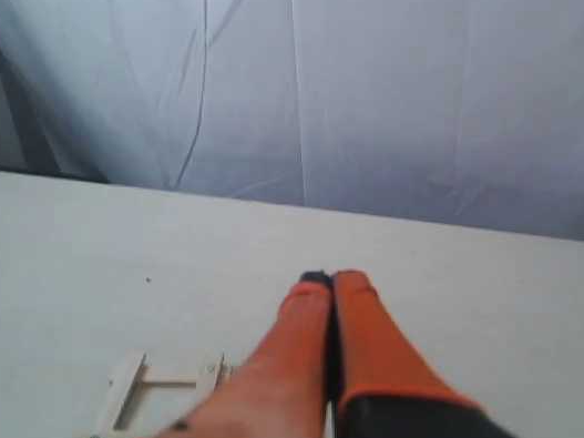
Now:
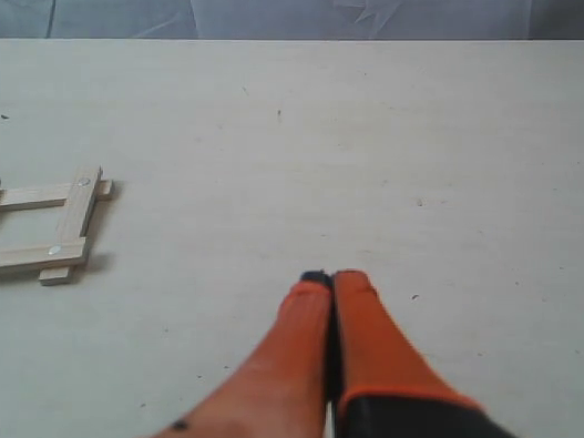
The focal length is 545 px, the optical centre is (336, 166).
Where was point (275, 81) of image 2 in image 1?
[370, 265]
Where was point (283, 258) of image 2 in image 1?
out of view
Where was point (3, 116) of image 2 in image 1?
[147, 279]
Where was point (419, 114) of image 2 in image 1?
[499, 324]
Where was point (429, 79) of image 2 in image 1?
[510, 281]
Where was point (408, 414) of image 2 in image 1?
on the gripper
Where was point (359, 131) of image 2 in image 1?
[443, 337]
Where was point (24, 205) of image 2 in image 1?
[163, 383]
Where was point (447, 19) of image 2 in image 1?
[531, 204]
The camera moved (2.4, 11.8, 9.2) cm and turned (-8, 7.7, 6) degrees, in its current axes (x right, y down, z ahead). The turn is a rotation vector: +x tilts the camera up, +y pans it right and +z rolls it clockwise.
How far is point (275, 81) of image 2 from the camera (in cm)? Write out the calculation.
In image 1: (370, 265)
Lens distortion: small
With the camera's turn undone = (370, 265) rotated by (8, -7.7, -6) degrees = (303, 188)
Parallax in y = 188 − 81 = 107 px
Pixels from centre = 188 − 166 = 22 px
Depth = (focal length × move down − pixels from centre × move ahead) ÷ parallax = (545 × 11.8 − 22 × 9.2) ÷ 107 = (6431 − 202.4) ÷ 107 = 6228.6 ÷ 107 = 58.2 cm
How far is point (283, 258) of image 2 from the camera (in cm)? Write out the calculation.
In image 1: out of view, so can't triangulate
Estimated depth ≈ 36.9 cm
